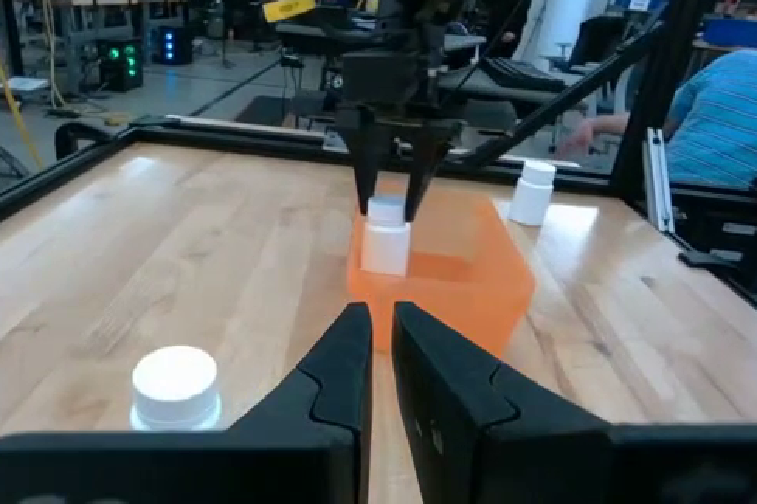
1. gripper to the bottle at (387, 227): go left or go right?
Right.
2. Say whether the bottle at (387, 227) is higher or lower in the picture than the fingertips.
Higher.
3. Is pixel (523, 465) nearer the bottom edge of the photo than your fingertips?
Yes.
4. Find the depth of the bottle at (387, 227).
About 40.7 centimeters.
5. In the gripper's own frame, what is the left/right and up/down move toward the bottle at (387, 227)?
3.4 centimeters right, 8.1 centimeters down.
